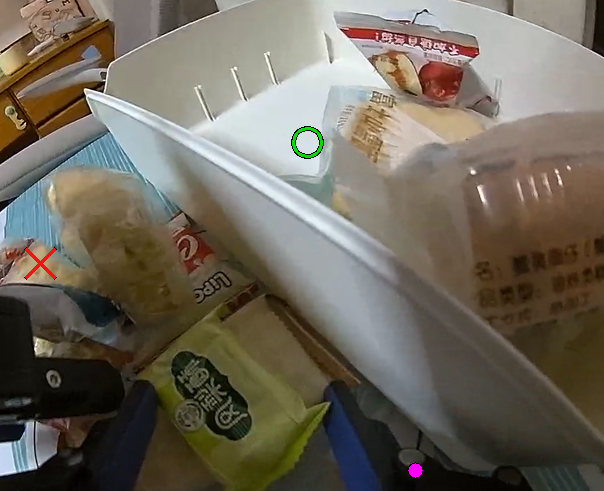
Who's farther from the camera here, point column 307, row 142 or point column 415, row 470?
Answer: point column 307, row 142
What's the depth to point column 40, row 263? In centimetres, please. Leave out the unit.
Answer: 16.8
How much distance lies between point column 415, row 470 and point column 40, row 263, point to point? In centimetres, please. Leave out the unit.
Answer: 21.1
